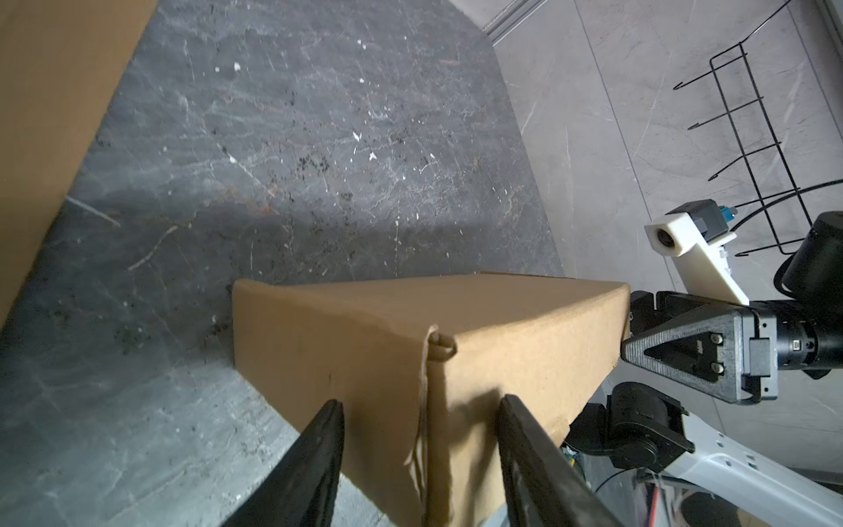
how do i move the hand so it points straight at the cardboard near (419, 350), left/right and up/down
Use centimeters. Positive means right and down. Answer: 0.0, -3.3
